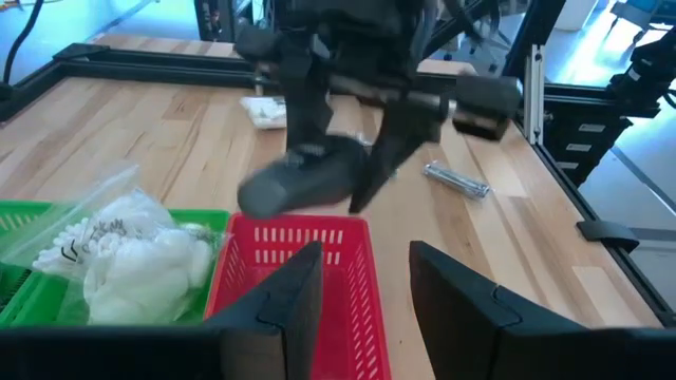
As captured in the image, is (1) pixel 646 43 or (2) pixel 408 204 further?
(1) pixel 646 43

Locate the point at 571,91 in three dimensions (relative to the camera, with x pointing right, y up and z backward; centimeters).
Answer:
(41.4, 18.3, -60.5)

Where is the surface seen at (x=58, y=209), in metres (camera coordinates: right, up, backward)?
(-0.187, -0.011, -0.225)

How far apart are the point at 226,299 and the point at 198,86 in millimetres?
419

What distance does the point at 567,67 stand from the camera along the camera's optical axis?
2.794 metres

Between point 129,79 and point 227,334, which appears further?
point 129,79

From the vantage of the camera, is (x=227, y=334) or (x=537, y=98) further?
(x=537, y=98)

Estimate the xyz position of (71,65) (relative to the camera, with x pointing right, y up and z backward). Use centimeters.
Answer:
(-42.4, 20.1, -53.3)

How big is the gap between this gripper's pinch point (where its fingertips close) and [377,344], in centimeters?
13.1

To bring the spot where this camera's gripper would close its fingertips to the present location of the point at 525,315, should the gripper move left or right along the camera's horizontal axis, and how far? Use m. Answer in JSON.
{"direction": "right", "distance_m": 0.023}

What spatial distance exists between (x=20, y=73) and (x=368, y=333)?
609 millimetres

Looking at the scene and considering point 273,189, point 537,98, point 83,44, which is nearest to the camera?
point 273,189

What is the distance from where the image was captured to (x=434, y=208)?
38.7 centimetres

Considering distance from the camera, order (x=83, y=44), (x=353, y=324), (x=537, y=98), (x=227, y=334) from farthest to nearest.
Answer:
(x=83, y=44) > (x=537, y=98) > (x=353, y=324) > (x=227, y=334)

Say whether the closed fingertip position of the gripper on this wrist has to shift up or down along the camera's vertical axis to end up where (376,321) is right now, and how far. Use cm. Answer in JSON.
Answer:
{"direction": "down", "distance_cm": 6.5}

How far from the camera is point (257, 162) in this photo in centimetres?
42.2

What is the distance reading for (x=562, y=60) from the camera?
9.467 ft

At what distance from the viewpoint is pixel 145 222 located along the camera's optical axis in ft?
0.763

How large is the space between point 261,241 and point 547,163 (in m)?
0.407

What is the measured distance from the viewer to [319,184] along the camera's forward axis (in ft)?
0.571

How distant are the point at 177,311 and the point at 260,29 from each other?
0.204 metres

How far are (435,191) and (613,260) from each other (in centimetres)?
19.3

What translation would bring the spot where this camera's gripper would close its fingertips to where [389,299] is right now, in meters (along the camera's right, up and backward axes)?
(0.033, -0.073, -0.189)

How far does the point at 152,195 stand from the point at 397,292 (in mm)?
274

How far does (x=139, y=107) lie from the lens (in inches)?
19.31

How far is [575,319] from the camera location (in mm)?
298

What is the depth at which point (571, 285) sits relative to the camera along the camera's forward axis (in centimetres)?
32.5
